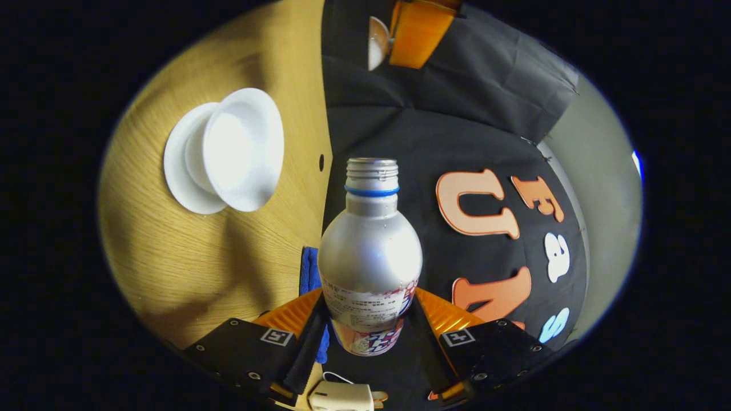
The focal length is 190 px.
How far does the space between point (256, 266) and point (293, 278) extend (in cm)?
12.1

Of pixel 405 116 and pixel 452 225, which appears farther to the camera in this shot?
pixel 405 116

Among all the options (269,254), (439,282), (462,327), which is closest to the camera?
(462,327)

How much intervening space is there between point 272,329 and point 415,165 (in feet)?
1.894

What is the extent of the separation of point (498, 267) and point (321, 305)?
0.500 metres

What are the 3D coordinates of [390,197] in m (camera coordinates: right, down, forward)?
(0.010, -0.007, 0.082)

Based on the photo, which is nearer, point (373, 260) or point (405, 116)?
point (373, 260)

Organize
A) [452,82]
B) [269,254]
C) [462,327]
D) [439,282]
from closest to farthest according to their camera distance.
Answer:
[462,327] → [269,254] → [439,282] → [452,82]

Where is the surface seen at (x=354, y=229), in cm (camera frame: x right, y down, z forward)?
(-0.6, 1.0, 8.2)

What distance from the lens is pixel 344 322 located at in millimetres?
91

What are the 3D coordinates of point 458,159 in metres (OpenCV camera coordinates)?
(0.314, -0.198, 0.552)

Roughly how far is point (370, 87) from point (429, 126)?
0.991 ft

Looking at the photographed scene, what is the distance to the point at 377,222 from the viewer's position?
0.270ft

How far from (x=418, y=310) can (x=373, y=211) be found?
3.03 inches

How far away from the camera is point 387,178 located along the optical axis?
79 millimetres

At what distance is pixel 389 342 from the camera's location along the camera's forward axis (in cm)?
10.5

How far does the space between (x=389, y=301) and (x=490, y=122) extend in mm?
923

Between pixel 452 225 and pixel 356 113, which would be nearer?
pixel 452 225

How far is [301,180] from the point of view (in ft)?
1.074

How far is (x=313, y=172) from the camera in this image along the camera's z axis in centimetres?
39.9

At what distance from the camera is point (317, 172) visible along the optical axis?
0.429 metres

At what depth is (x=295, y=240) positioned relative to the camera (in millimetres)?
296

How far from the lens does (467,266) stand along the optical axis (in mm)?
404
